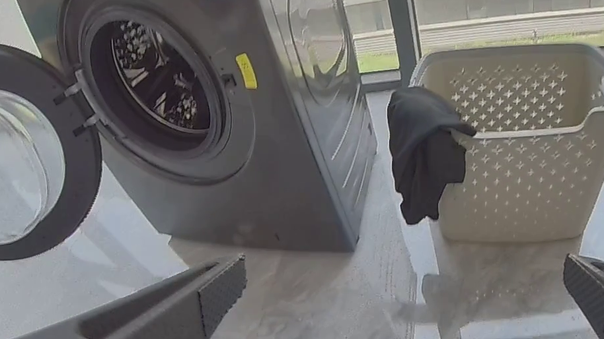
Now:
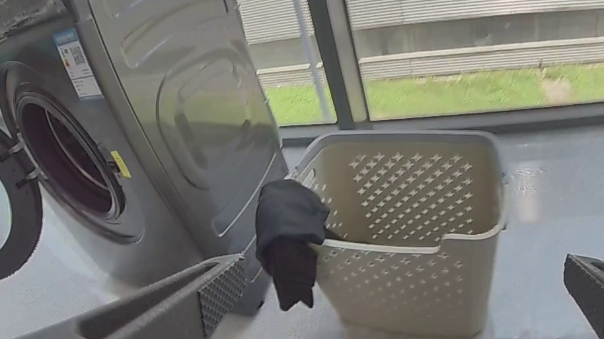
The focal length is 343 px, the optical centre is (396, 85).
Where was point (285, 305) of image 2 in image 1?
[412, 220]
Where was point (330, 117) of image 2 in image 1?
[382, 63]
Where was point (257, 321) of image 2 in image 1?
[357, 256]
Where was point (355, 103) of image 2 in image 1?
[415, 44]
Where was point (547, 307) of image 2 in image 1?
out of view
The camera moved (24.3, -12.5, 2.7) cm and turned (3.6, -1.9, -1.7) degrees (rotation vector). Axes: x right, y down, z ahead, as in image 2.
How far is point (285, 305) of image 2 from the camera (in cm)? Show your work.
In image 1: (412, 220)
Lens distortion: too large to triangulate
Depth ≈ 52.0 cm
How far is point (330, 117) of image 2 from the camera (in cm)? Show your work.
In image 1: (382, 63)
Lens distortion: small
With the camera's turn undone = (382, 63) rotated by (-3.6, 1.9, 1.7) degrees = (394, 84)
Parallax in x = 394 − 330 = 64 px
Pixels from centre = 394 − 396 = -2 px
Depth = (focal length × move right − pixels from centre × move ahead) / parallax = (343 × 24.3 − (-2) × 2.7) / 64 = (8334.9 − (-5.4)) / 64 = 8340.3 / 64 = 130.3 cm
